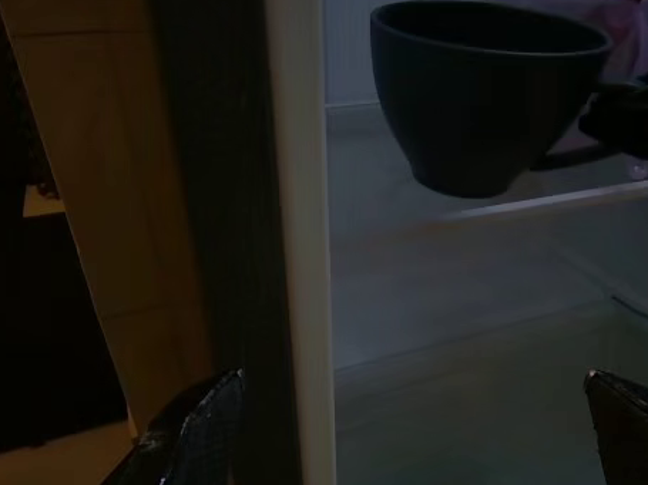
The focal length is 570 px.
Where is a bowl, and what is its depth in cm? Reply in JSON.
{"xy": [499, 114], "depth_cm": 21.4}
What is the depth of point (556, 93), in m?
0.207
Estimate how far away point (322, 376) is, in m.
0.150
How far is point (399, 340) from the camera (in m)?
0.574
